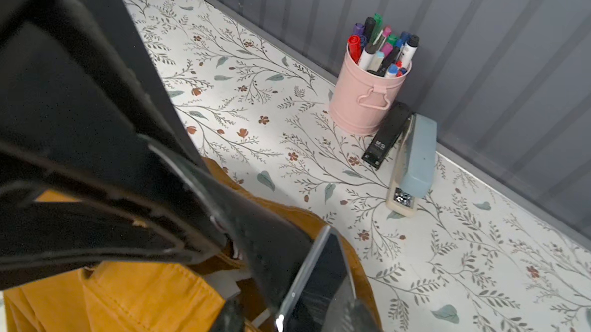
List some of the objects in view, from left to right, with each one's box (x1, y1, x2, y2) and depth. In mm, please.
1. pink metal pen cup: [329, 48, 407, 135], 478 mm
2. blue stapler: [386, 114, 437, 216], 418 mm

